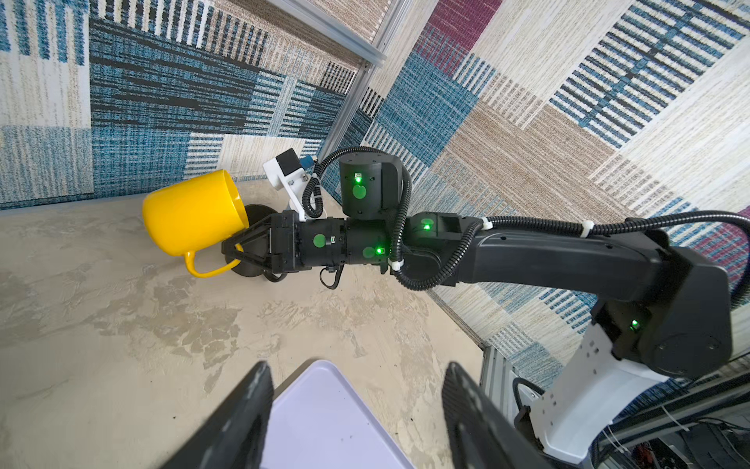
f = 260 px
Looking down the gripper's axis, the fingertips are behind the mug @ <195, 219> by 0.206 meters.
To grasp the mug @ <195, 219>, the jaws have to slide left.
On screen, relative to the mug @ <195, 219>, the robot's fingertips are lower.
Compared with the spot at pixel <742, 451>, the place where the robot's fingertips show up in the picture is higher.
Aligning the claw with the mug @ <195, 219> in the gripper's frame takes 0.188 meters left and 0.039 meters down.
